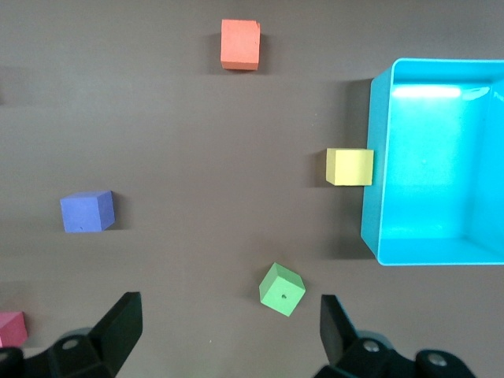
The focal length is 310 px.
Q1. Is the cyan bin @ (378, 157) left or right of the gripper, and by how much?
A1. right 8.6 in

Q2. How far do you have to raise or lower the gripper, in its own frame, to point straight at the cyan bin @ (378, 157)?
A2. up 2.9 in

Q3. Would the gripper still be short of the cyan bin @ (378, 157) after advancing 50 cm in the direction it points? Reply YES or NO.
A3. NO

